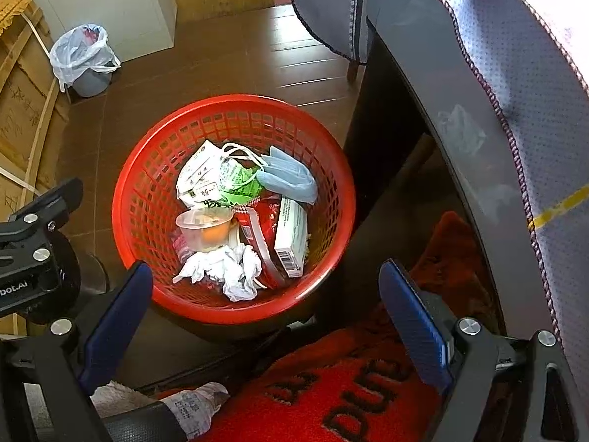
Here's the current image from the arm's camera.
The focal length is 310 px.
Q: For someone standing behind the camera and looking the same way, is the red plastic basket at column 147, row 184 to their left or right?
A: left
Q: In photo terms, if a rope tied to the red plastic basket at column 147, row 184 is pulled rightwards, does the red plastic basket at column 147, row 184 move toward the centre or away from the centre?
A: toward the centre
